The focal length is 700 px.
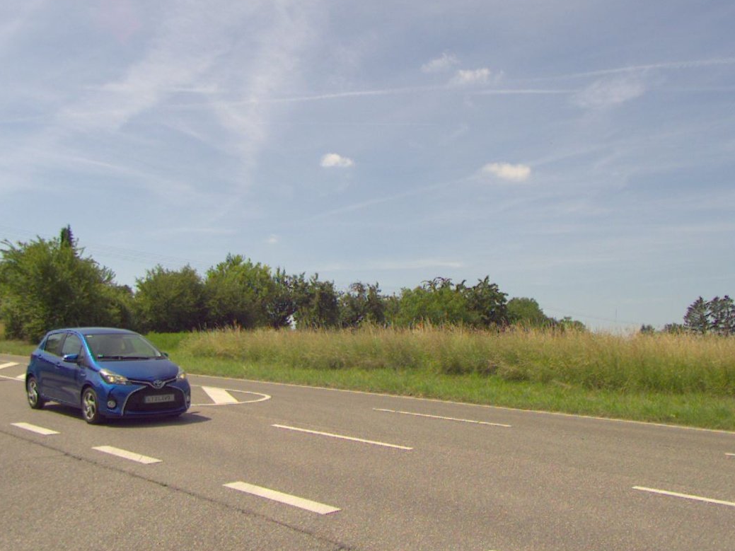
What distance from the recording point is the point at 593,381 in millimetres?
16136

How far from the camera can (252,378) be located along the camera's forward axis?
64.5 ft

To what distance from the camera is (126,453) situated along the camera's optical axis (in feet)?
26.1

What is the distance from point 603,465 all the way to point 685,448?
1.85 meters

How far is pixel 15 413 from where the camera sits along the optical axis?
36.9 ft

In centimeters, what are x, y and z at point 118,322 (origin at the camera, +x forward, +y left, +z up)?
(4012, 1480, -263)

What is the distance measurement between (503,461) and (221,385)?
9.47 metres

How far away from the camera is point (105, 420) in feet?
34.9

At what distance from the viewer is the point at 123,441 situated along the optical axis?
873 cm

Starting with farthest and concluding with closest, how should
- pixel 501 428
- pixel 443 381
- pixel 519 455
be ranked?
pixel 443 381
pixel 501 428
pixel 519 455

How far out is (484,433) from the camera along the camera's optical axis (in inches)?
389

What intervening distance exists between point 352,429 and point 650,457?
3962mm

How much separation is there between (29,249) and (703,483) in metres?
36.2

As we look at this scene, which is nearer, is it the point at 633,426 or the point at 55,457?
the point at 55,457

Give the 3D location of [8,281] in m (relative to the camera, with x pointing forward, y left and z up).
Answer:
(38.57, 20.64, -0.30)

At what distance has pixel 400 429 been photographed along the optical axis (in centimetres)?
1014

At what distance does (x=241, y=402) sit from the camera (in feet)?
43.1

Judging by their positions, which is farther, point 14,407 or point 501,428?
point 14,407

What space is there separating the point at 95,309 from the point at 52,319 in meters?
2.32

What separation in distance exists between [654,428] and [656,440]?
4.74ft

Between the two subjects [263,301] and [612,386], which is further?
[263,301]

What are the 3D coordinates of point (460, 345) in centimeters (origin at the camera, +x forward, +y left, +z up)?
(1985, -257, -191)

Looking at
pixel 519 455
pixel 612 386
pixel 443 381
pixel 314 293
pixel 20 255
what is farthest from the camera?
pixel 314 293
